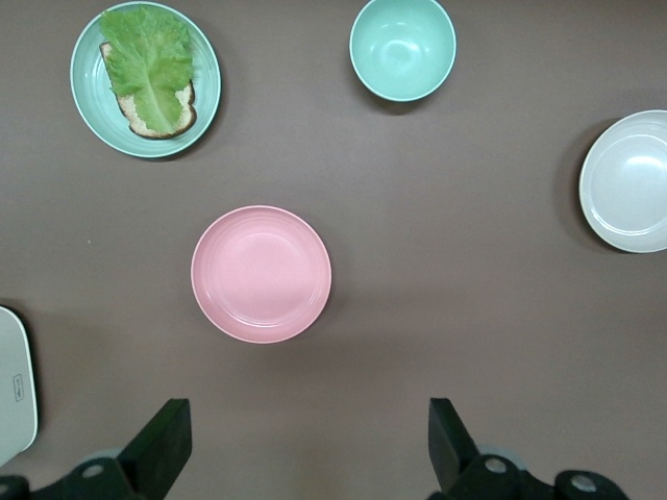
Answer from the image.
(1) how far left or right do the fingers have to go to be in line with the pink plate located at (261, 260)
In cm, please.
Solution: left: 10.1
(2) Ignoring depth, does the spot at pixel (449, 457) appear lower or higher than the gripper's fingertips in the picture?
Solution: lower
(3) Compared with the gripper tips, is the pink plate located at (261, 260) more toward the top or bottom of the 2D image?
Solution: top
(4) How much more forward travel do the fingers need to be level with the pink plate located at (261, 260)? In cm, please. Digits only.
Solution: 42.7
